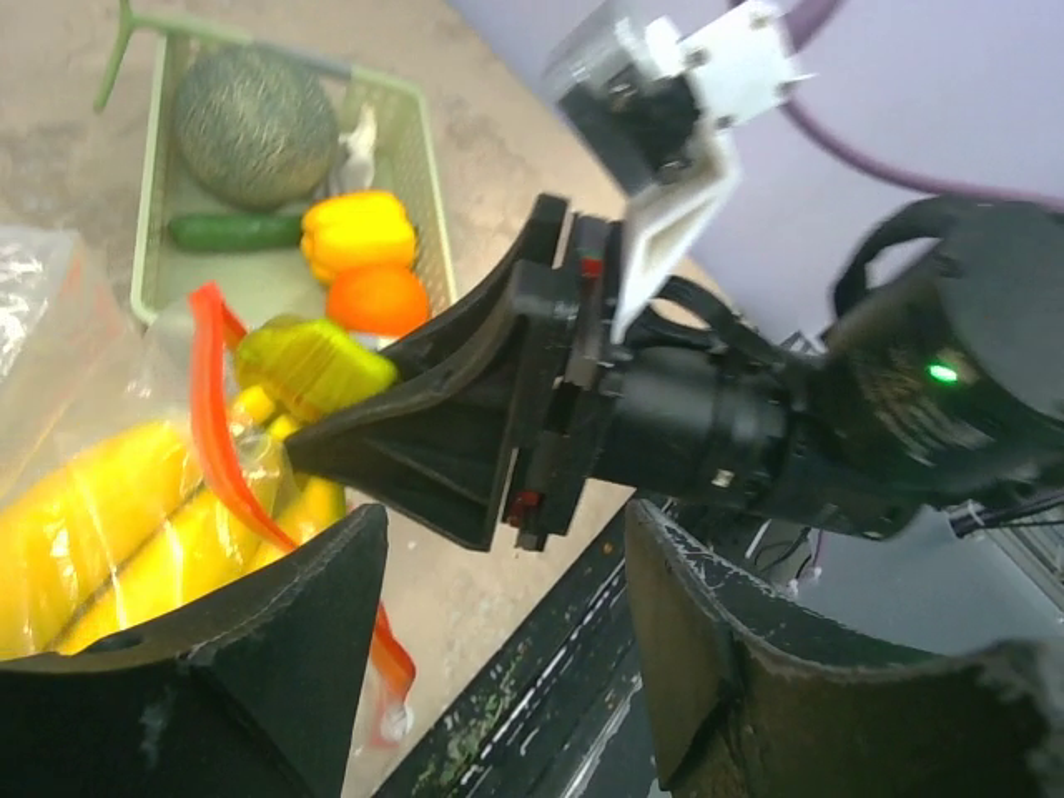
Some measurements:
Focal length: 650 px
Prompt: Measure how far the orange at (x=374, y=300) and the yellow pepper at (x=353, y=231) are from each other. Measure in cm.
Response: Somewhere around 6.7 cm.

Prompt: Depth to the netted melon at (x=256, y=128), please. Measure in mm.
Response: It's about 451 mm away.

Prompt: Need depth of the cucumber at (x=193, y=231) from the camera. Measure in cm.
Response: Roughly 47.6 cm from the viewpoint.

